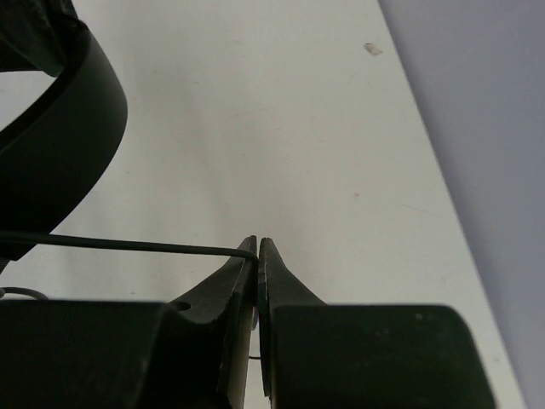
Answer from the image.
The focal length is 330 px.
> How far back from the lens is the surface at 170,22?
44.1 centimetres
> how far away is the surface at 204,129 from the camera in this shot
41.5 centimetres
> Tell me which of the surface at 388,63 and the surface at 181,299 is more distant from the lens.
the surface at 388,63
> which of the surface at 482,171 and the surface at 197,164 does the camera see from farther away
the surface at 482,171
> What's the z-distance of the surface at 246,43 from the camera?
47.1 centimetres
